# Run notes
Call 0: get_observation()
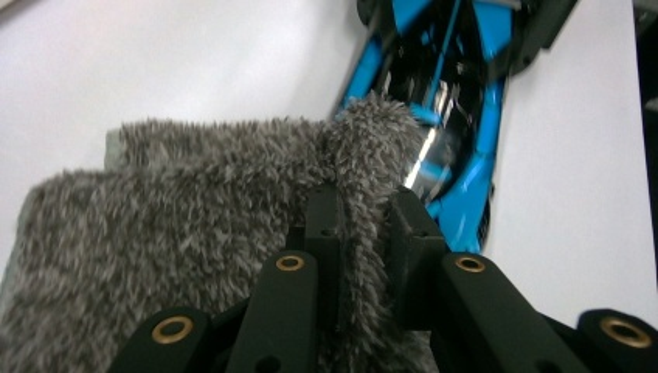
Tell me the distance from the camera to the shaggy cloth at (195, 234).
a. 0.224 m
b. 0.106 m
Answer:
b
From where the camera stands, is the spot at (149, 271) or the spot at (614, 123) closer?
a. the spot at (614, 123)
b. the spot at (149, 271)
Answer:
b
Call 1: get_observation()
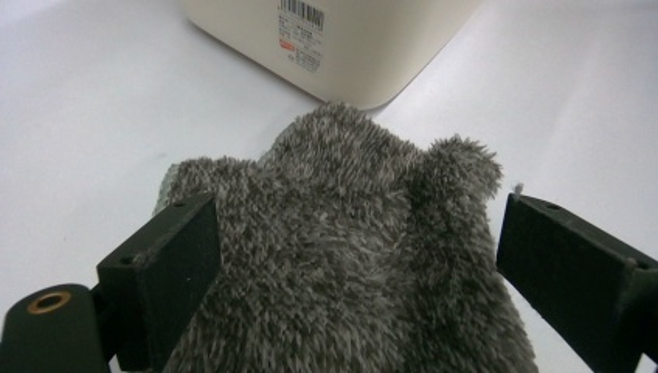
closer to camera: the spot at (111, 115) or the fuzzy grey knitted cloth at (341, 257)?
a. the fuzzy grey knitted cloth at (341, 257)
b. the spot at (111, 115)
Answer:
a
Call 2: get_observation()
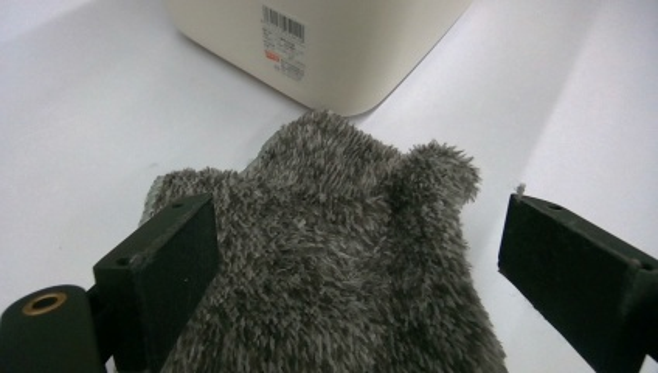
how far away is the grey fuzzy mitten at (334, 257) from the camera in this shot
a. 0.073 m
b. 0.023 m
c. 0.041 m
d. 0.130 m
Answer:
d
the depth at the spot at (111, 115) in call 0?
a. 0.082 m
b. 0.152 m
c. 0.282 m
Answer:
b
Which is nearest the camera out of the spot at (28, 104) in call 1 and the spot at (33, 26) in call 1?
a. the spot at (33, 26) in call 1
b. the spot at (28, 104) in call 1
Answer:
b
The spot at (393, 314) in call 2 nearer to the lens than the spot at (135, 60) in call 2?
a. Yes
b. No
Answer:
a
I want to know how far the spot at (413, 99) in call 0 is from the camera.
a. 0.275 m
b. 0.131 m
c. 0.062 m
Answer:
b
